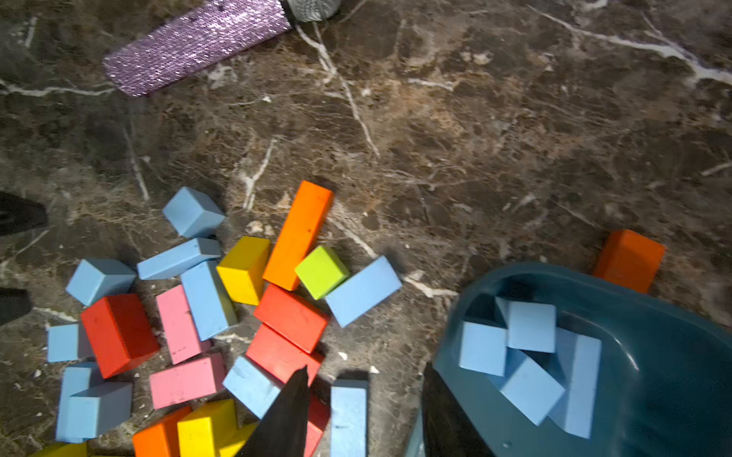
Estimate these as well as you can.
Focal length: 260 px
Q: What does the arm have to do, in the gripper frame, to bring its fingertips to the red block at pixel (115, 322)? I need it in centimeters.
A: left: 21.6 centimeters / down: 7.5 centimeters / forward: 10.2 centimeters
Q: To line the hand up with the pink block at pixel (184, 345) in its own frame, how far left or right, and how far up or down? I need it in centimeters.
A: left: 15.9 centimeters / down: 9.4 centimeters
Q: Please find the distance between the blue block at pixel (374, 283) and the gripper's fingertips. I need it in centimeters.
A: 11.6 centimeters
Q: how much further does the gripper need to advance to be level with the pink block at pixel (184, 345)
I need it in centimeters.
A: 9.7 centimeters
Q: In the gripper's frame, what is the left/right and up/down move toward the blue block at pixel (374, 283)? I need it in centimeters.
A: right: 0.9 centimeters / down: 3.9 centimeters
